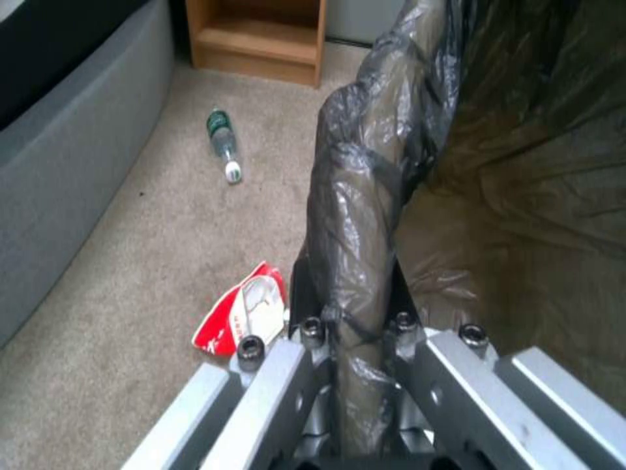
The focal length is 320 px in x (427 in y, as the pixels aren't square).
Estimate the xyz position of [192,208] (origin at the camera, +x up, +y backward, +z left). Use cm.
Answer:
(4.7, -70.1, 25.9)

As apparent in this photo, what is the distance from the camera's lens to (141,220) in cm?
66.5

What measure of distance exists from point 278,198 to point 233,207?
0.103 meters

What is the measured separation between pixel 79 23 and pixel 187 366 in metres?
0.425

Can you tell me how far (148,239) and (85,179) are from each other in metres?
0.141

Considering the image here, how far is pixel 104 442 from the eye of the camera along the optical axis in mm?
437

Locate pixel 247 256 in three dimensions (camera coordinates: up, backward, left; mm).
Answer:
(-28, -643, 126)

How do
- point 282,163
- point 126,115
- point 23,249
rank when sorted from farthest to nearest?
point 282,163
point 126,115
point 23,249

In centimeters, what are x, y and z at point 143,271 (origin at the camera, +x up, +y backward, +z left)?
(-4.7, -59.5, 31.1)

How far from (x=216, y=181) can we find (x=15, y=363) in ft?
1.422

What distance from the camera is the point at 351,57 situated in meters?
1.233

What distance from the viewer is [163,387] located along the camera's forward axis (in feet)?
1.603

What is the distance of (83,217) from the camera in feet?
1.782

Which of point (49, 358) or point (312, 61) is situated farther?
point (312, 61)

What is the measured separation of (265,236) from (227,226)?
85 millimetres

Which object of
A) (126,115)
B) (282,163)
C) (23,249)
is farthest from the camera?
(282,163)

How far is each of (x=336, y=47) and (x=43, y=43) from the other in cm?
102.1

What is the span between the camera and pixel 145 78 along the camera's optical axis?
2.236 feet

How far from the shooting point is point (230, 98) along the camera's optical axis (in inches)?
38.44

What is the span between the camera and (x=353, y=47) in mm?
1282

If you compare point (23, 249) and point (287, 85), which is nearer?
point (23, 249)

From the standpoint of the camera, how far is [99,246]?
2.006ft

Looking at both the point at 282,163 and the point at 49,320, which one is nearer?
the point at 49,320
